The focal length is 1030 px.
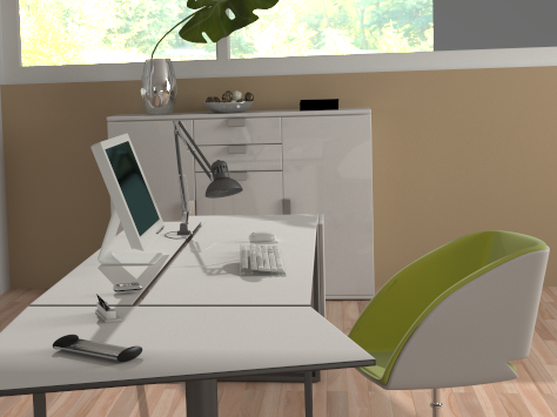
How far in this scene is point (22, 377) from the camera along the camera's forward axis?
222 centimetres

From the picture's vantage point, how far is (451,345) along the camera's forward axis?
3.04m

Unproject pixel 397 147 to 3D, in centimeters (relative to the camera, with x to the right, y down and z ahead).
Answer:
(71, -37, 629)

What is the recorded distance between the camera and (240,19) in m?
5.96

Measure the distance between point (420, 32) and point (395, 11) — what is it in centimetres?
19

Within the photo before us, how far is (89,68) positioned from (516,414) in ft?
11.5

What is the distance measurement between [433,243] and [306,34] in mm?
1477

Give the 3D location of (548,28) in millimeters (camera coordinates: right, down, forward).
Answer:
(1580, -1065, 6259)

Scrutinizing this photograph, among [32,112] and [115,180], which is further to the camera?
[32,112]

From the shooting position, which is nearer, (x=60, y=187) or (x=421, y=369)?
(x=421, y=369)

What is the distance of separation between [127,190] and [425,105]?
3.16 m

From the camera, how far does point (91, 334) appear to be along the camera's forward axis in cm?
259

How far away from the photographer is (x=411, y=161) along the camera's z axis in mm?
6296

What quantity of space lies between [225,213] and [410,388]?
3106 mm

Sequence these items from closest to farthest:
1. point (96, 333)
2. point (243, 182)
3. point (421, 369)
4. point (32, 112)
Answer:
point (96, 333)
point (421, 369)
point (243, 182)
point (32, 112)

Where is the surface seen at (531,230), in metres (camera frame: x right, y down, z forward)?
(1.49, 0.13, 6.32)

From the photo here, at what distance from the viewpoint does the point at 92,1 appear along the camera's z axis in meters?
6.36

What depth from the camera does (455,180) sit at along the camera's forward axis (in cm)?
630

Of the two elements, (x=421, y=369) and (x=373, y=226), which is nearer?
(x=421, y=369)

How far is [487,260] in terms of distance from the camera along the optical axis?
3.39 m

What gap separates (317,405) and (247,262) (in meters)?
1.08

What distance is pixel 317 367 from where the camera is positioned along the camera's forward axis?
231cm

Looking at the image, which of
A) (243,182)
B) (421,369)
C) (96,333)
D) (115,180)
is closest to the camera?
(96,333)
